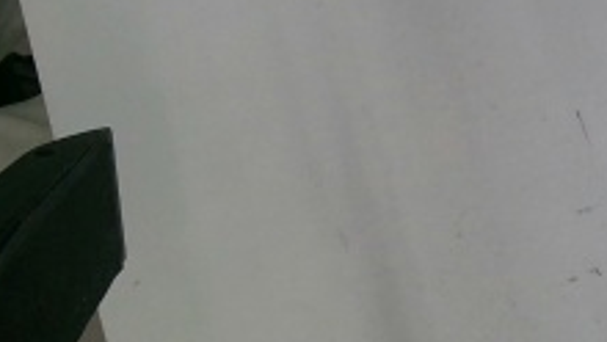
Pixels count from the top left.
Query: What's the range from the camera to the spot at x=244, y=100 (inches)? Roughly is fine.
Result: 11 inches
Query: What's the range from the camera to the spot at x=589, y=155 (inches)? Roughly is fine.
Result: 11 inches
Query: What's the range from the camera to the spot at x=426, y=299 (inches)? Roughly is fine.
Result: 11 inches
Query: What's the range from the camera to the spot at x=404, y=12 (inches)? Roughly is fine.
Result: 11 inches
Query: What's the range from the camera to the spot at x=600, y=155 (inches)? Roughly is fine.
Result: 11 inches
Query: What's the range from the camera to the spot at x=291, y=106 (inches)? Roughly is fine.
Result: 11 inches
